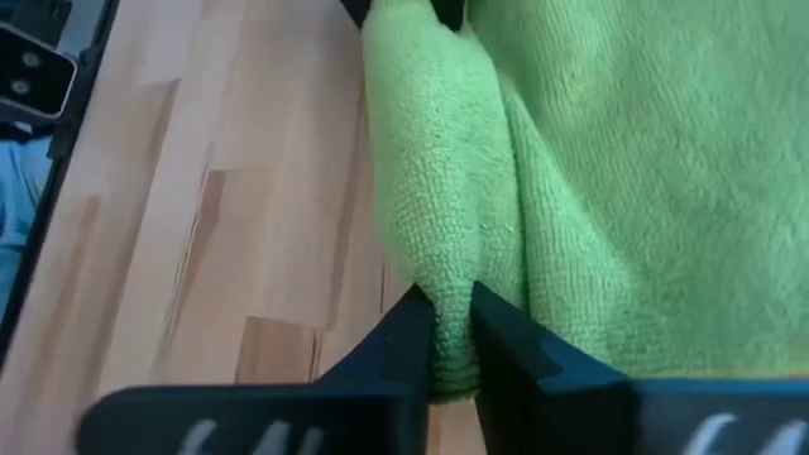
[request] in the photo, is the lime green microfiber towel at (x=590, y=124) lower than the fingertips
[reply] No.
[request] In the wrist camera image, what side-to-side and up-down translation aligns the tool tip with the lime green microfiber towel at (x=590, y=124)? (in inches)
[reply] 1.7 inches right, 1.7 inches up.
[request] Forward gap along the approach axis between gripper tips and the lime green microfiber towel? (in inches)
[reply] 1.1 inches.
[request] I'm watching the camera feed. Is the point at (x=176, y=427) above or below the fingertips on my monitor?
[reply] Below.
